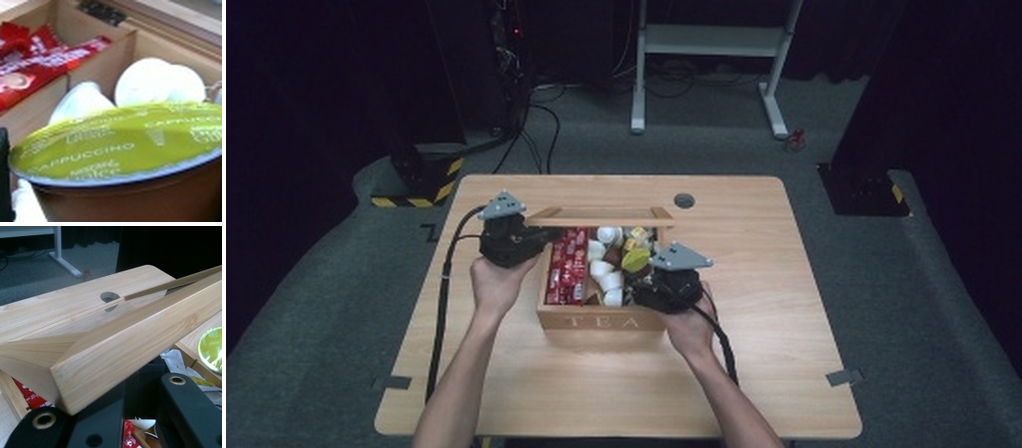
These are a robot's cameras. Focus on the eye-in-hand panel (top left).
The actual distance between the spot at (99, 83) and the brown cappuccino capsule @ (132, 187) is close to 208 millimetres.
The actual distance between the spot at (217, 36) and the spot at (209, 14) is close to 16 millimetres.
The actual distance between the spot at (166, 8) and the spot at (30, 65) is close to 97 millimetres.
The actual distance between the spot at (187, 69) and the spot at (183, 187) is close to 196 millimetres.
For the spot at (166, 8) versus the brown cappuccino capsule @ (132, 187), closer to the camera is the brown cappuccino capsule @ (132, 187).
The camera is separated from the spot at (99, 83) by 275 millimetres.
